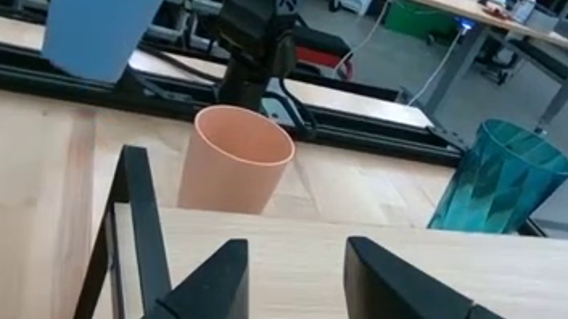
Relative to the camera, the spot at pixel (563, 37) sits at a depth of 2810 mm.
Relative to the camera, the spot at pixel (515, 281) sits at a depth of 319 mm.
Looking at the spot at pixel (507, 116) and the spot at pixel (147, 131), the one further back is the spot at pixel (507, 116).
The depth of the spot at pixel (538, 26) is 2747 mm.
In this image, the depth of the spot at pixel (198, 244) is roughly 243 mm.
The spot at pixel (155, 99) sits 591 mm from the camera.
